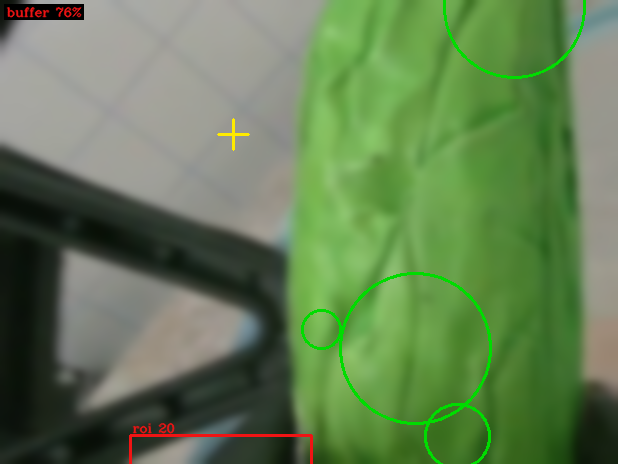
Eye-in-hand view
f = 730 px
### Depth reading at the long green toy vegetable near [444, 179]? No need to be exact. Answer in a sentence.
In camera coordinates, the long green toy vegetable near [444, 179] has a depth of 79 millimetres.

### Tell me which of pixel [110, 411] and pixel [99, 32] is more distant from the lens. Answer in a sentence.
Given pixel [110, 411] and pixel [99, 32], the farther one from the lens is pixel [99, 32].

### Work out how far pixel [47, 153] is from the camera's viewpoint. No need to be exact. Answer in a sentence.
The estimated depth of pixel [47, 153] from the camera is 600 millimetres.

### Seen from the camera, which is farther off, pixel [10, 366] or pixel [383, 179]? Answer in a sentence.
Of pixel [10, 366] and pixel [383, 179], the more remote from the camera is pixel [10, 366].

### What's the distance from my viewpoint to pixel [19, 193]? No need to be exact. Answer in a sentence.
Seen from the camera, pixel [19, 193] lies at a depth of 124 millimetres.

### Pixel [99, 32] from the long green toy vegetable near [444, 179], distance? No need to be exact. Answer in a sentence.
The distance separating pixel [99, 32] and the long green toy vegetable near [444, 179] is roughly 551 millimetres.

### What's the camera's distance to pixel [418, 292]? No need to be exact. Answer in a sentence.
The estimated depth of pixel [418, 292] from the camera is 81 millimetres.

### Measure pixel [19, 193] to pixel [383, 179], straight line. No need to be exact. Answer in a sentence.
Pixel [383, 179] lies at a distance from pixel [19, 193] of about 69 millimetres.

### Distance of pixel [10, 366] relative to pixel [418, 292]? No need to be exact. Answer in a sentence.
From pixel [418, 292] to pixel [10, 366] it is 85 millimetres.

